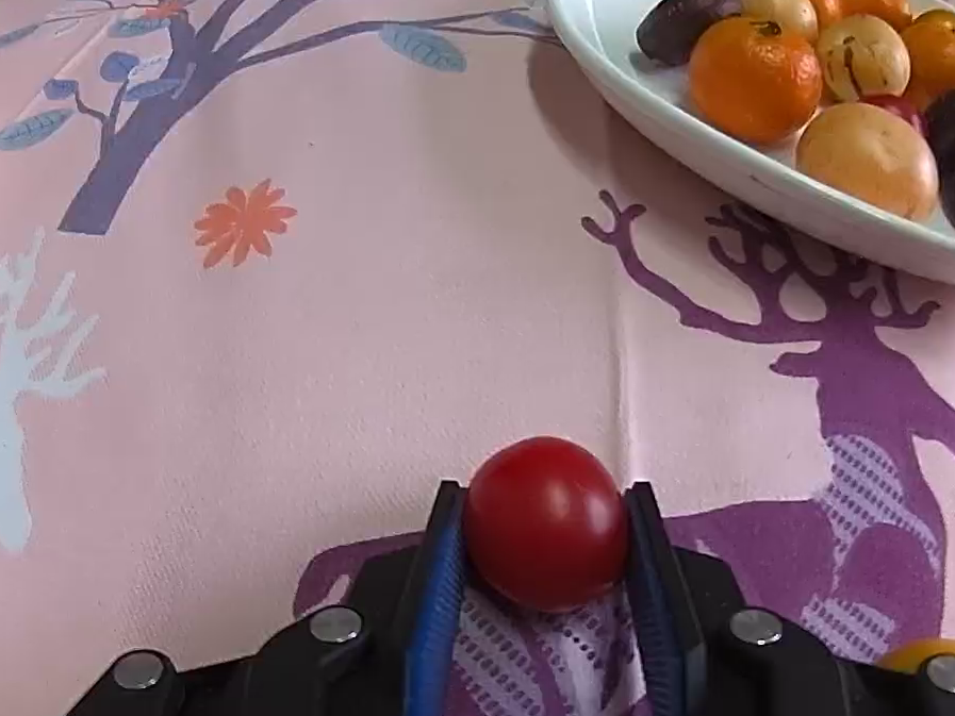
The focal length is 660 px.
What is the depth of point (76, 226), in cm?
17.1
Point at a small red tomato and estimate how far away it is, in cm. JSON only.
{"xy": [543, 509], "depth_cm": 10.5}
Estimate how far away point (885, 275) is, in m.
0.182
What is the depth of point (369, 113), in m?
0.207
